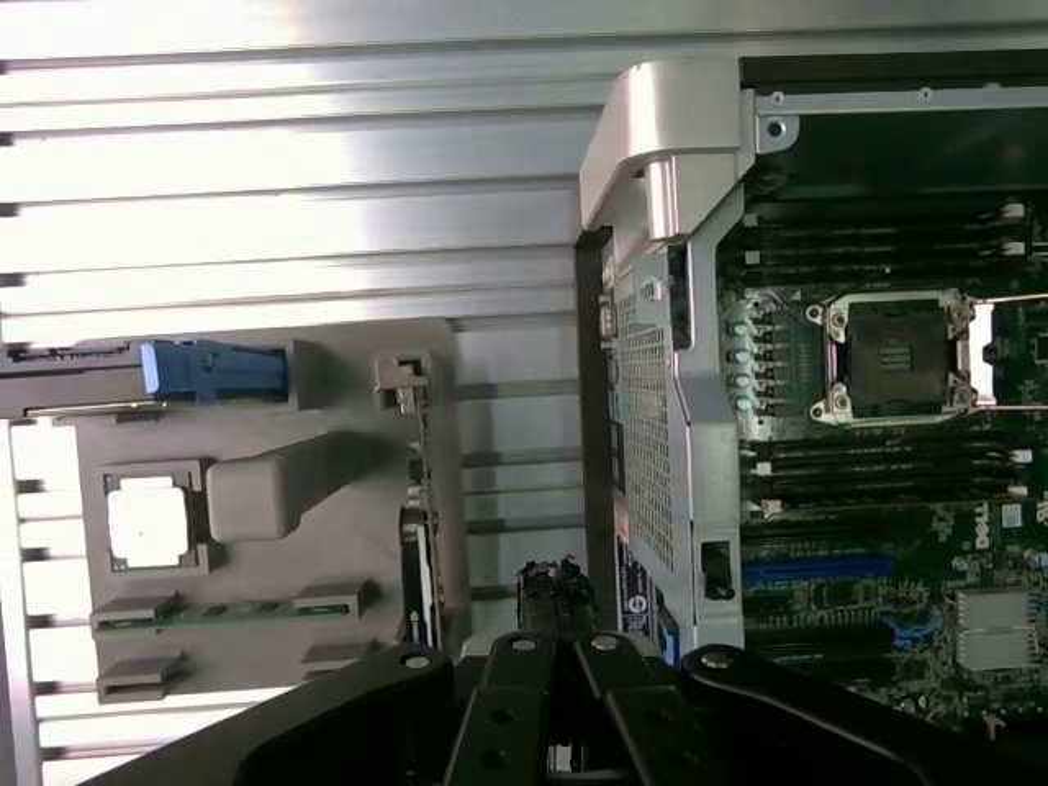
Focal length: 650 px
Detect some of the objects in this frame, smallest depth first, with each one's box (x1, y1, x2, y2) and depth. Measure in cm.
- open computer chassis: [580, 52, 1048, 739], 36.0 cm
- green computer motherboard: [719, 195, 1048, 737], 36.2 cm

